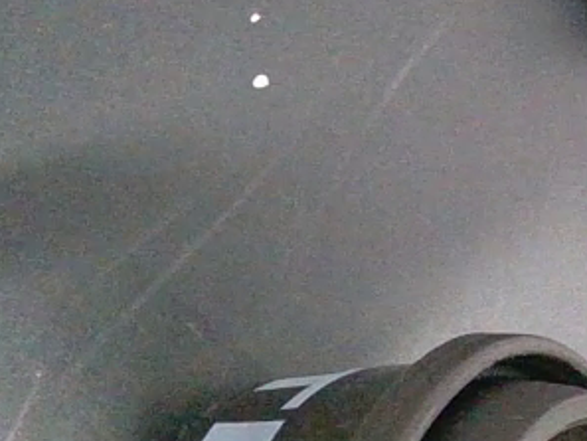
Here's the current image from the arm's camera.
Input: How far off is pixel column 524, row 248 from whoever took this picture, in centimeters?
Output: 28.4 cm
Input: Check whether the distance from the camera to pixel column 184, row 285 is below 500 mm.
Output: Yes
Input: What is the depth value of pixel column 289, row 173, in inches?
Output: 8.9 in
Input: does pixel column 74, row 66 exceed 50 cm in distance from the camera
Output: No
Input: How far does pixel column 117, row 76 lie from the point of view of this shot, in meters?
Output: 0.202 m
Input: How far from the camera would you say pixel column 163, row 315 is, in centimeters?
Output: 20.0 cm
